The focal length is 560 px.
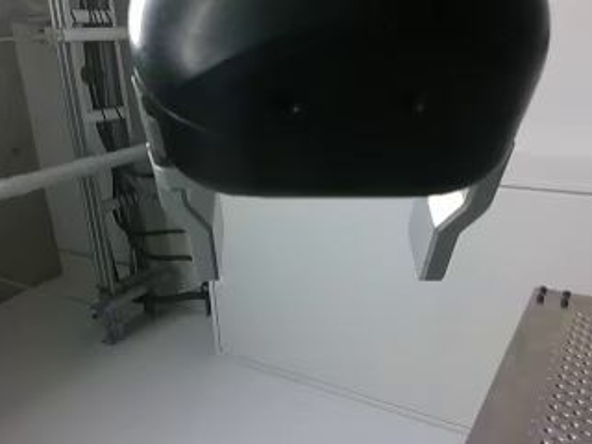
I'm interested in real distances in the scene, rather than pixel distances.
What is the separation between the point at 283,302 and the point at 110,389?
24.44 inches

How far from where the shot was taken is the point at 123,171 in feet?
6.50

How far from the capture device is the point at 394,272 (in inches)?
56.84

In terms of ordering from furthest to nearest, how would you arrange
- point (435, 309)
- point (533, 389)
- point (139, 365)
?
point (139, 365) > point (435, 309) > point (533, 389)

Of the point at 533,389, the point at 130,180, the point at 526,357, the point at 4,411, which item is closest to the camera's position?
the point at 533,389

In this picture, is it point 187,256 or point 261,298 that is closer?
point 261,298

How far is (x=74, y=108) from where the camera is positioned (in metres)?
1.85

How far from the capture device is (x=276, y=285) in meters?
1.66

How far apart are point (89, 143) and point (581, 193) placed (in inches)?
58.33

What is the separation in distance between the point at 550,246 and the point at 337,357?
67.2 centimetres

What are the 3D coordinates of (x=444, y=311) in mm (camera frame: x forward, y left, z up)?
(1409, -371, -224)

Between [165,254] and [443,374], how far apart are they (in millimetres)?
1110

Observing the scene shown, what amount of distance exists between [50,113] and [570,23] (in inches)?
79.04

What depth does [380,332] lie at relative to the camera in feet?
5.01

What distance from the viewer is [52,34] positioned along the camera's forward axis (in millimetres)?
1712

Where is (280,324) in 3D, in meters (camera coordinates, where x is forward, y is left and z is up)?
(1.698, 0.048, -0.313)

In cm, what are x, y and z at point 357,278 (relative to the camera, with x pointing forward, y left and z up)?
(150.5, -16.6, -15.1)

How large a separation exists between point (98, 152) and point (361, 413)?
1216 millimetres

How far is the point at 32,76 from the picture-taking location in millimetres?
2369

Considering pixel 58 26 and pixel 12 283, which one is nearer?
pixel 58 26

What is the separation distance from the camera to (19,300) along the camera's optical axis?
2390mm

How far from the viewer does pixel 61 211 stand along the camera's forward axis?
8.389 feet

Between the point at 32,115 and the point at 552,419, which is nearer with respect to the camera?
the point at 552,419
